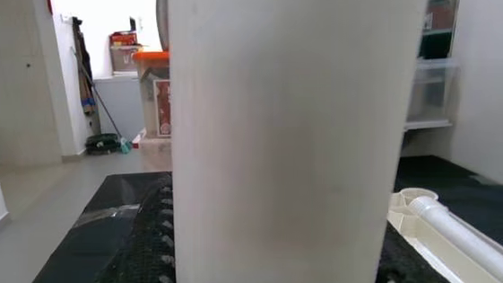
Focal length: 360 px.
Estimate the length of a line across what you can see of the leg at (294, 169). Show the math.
Real size ≈ 3.8 cm
Endpoints: (173, 169), (395, 169)
Size in the image = 395 - 173 = 222 px
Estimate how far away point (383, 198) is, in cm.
6.1
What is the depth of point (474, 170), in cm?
73.9
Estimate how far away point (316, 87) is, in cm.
5.3
